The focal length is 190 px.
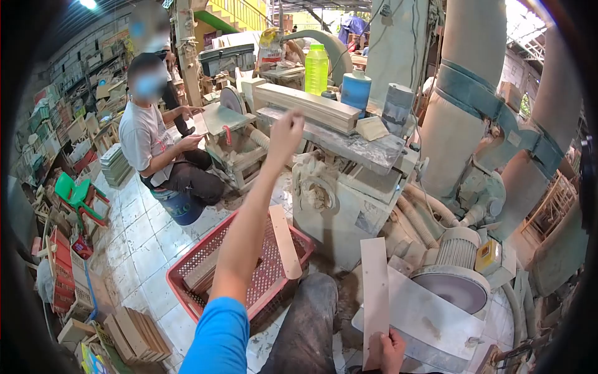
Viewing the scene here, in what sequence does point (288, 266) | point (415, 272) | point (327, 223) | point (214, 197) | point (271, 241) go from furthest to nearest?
point (271, 241)
point (214, 197)
point (327, 223)
point (288, 266)
point (415, 272)

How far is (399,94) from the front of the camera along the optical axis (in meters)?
0.479

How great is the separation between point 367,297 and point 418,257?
0.422 metres

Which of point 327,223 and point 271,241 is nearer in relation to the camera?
point 327,223

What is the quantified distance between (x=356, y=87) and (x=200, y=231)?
4.116 ft

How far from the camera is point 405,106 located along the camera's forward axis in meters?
0.497

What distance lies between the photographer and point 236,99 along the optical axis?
3.344 feet

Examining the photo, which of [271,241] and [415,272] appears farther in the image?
[271,241]

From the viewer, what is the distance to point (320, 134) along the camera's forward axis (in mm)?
525

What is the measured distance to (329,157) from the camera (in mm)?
692

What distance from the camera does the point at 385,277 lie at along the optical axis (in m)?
0.412

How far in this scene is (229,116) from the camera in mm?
1036

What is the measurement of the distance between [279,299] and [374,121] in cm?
84.7

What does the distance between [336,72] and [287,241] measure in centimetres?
120.8

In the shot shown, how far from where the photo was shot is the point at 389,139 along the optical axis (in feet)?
1.719

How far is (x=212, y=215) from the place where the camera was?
1251 millimetres

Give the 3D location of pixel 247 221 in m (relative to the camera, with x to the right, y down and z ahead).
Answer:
(-0.101, 0.065, 0.333)

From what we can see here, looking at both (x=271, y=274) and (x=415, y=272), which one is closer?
(x=415, y=272)

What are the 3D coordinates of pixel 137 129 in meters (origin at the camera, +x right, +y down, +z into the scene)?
(-0.728, -0.249, 0.579)

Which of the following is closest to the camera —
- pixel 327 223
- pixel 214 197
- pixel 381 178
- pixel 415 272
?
pixel 415 272

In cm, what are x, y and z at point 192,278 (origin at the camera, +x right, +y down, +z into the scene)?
(-54.2, 45.1, 74.8)

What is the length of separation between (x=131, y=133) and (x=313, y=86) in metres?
0.840

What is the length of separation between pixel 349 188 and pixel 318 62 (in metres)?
0.489
